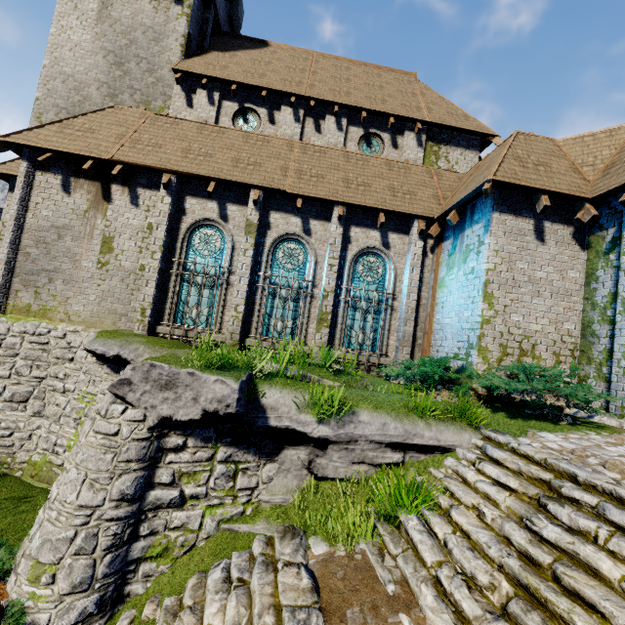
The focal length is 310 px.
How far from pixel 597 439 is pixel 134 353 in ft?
34.9

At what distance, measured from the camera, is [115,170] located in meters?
10.4

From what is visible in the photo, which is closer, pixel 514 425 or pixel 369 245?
pixel 514 425

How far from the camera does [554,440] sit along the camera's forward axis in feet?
19.9

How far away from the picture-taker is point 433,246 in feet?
39.0

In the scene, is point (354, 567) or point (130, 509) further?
point (130, 509)

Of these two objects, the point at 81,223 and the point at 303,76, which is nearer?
the point at 81,223

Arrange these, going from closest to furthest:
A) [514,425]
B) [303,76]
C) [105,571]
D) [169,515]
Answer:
[105,571] → [169,515] → [514,425] → [303,76]

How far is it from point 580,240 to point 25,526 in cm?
1588

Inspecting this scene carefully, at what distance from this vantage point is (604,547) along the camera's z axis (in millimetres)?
3758

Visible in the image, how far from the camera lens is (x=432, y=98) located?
16.9m

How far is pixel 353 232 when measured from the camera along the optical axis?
458 inches

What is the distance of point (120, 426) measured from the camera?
5422 mm

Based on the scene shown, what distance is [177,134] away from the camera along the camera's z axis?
12.1m

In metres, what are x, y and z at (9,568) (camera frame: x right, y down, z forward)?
(-4.75, 4.02, 4.90)

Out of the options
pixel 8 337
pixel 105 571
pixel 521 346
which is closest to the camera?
pixel 105 571

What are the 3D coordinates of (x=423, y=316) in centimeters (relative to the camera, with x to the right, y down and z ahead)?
(414, 16, 1168)

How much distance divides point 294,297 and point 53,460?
28.0ft

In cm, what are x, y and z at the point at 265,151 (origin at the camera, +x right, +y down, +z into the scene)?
(-187, -635, 1235)

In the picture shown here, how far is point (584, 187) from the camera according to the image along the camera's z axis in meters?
9.05

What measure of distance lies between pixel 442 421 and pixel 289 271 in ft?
23.2

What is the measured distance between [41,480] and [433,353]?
1249 cm

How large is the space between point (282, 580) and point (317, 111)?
17036mm
